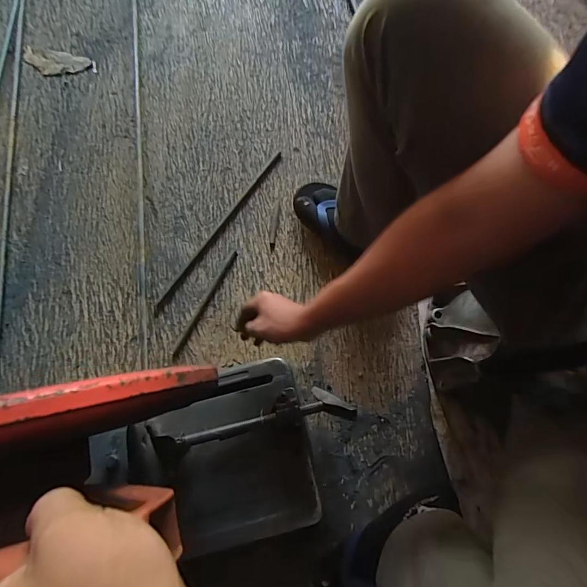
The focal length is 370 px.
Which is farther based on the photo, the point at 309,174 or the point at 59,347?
the point at 309,174

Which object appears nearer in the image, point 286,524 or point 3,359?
point 286,524

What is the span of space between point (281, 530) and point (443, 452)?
0.296 meters

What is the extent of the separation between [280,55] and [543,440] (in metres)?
0.897

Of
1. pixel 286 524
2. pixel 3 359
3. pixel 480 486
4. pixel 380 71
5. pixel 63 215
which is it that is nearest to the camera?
pixel 380 71

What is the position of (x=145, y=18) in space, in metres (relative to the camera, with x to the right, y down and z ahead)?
(-0.349, -0.649, 0.878)

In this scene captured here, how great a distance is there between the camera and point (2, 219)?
75.8cm

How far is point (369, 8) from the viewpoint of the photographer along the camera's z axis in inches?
12.26

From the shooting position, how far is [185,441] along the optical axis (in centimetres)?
54.1

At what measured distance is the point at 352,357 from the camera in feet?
2.244

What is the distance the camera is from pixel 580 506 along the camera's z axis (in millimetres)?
294

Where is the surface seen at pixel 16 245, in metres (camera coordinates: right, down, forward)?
(-0.553, -0.096, 0.743)

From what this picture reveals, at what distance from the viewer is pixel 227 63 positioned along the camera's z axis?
0.851 metres

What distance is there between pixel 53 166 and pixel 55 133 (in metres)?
0.084

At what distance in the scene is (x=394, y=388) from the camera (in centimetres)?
66.7

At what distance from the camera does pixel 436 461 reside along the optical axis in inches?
24.75

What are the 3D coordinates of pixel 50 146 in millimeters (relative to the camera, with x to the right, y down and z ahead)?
(-522, -317, 802)

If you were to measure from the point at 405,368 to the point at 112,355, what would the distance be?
0.537 metres

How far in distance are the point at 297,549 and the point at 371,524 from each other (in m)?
0.122

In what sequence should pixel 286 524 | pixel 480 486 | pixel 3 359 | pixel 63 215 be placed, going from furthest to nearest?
pixel 63 215
pixel 3 359
pixel 480 486
pixel 286 524

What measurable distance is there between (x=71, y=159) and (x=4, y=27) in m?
0.429

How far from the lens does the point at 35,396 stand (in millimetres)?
228

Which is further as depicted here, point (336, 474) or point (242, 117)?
point (242, 117)
